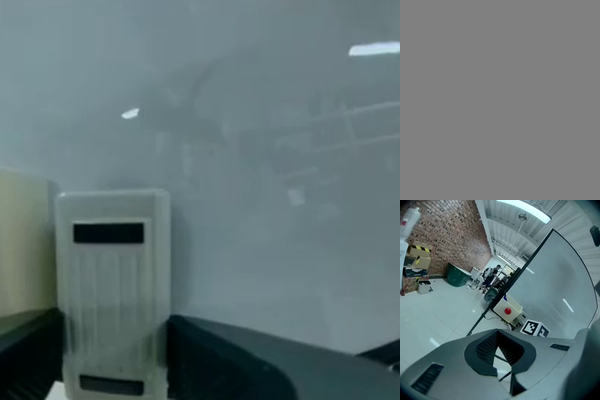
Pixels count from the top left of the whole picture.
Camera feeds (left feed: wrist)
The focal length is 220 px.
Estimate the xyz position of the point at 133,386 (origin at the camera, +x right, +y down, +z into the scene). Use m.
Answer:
(-0.023, 0.085, 0.080)

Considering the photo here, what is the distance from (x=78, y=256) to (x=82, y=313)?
0.085ft

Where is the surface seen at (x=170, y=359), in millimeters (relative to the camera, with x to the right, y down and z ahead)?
(-8, 70, 85)

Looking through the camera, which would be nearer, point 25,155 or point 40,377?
point 40,377

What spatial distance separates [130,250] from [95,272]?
18mm

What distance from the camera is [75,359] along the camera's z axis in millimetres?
76

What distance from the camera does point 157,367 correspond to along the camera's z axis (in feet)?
0.273

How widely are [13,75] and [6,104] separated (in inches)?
1.01

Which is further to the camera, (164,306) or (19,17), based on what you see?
(19,17)

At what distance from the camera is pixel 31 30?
0.113 meters

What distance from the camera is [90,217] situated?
0.260 feet

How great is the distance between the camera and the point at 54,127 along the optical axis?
111 mm

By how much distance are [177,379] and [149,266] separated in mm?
51

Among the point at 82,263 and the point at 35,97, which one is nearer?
the point at 82,263

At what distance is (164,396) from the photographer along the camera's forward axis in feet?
0.275

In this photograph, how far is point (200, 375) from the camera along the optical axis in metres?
0.069

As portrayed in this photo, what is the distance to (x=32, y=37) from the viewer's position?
0.113m
